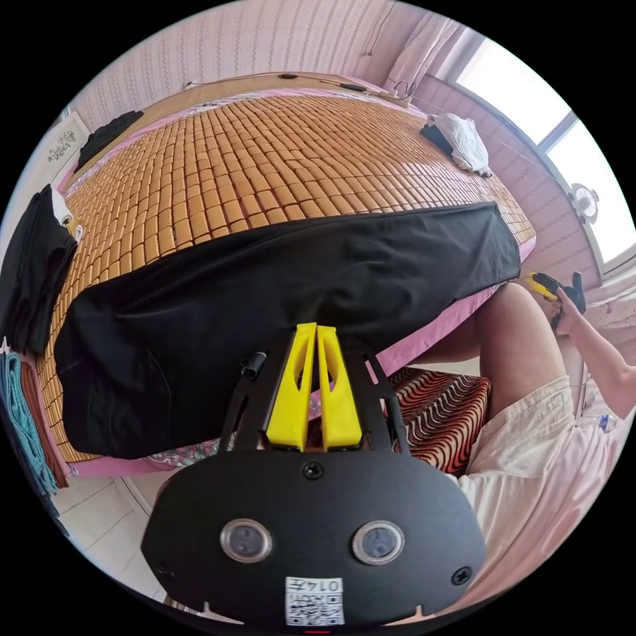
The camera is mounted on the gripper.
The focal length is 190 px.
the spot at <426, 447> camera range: 20.6 cm
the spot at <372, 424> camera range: 6.4 cm
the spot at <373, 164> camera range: 29.3 cm
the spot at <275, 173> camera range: 24.1 cm
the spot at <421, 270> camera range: 23.0 cm
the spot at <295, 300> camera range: 18.8 cm
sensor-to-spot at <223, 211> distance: 20.9 cm
